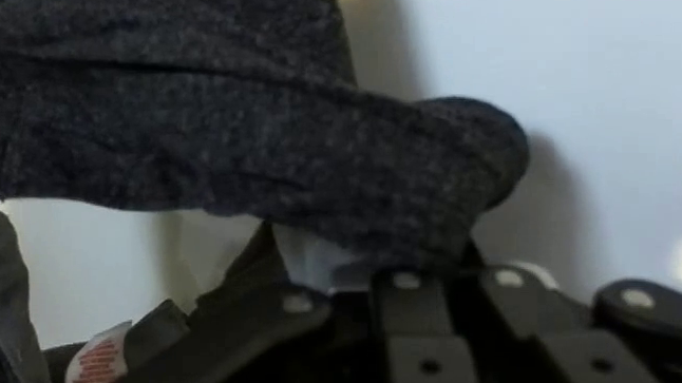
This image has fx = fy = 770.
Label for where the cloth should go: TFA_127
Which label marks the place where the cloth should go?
The cloth should go to the place labelled TFA_127.

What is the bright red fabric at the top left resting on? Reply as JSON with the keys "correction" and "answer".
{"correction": "The fabric is dark grey, not bright red.", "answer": "It appears to be on a white surface."}

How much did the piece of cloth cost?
Can't tell from the photo.

I want to know how far the spot at x=140, y=99 is from the camera. Tell me briefly.
About 13.9 cm.

Pick the nearer of the surface at x=240, y=111 and the surface at x=621, y=349. Tell me briefly.
Should be the surface at x=621, y=349.

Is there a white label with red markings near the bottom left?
Yes, a white label with red markings is visible there.

